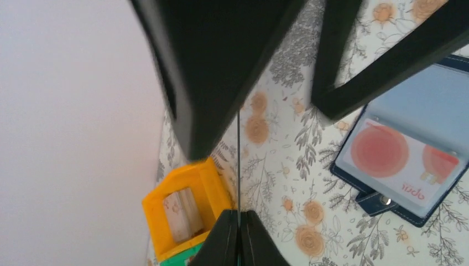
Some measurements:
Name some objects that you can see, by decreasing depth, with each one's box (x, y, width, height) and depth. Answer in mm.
- wooden block: [179, 188, 25, 48], 456 mm
- wooden block: [163, 192, 30, 51], 451 mm
- yellow plastic box: [142, 158, 90, 104], 382 mm
- blue pencil case: [330, 55, 139, 172], 235 mm

